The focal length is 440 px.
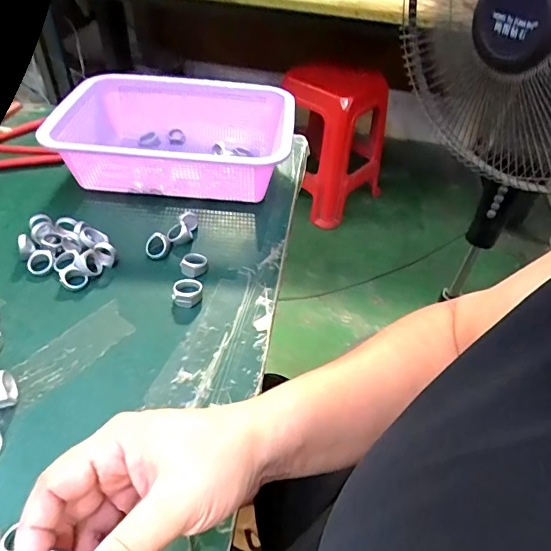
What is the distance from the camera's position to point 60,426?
1.028ft

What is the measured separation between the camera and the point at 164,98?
57.2 centimetres

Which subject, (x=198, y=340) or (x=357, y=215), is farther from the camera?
(x=357, y=215)

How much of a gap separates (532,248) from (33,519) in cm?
203.0

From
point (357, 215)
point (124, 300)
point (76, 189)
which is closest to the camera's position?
point (124, 300)

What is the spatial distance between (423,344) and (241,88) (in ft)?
1.37

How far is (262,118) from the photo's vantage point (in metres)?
0.57

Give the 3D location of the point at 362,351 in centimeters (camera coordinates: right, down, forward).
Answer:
(6.1, 5.3, 30.9)

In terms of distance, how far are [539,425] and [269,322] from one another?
0.846 ft

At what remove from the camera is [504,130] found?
60.8 centimetres

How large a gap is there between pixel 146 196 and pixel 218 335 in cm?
20.8

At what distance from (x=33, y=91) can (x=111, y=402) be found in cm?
178.9

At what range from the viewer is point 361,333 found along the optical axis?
4.319 feet

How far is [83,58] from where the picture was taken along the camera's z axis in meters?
1.64

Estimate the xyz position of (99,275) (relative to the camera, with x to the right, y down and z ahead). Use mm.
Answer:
(-167, 0, 417)

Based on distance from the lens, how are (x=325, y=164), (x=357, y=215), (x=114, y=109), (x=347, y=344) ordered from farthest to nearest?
(x=357, y=215)
(x=325, y=164)
(x=347, y=344)
(x=114, y=109)

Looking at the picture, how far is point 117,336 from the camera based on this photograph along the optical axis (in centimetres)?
37.0

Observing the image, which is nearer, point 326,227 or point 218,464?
point 218,464

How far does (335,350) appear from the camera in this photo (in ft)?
4.20

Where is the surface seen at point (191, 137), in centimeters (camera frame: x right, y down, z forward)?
(-11.4, -18.8, 60.0)

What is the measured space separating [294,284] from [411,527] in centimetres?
128.1

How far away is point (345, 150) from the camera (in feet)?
4.88

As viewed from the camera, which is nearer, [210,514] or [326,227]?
[210,514]
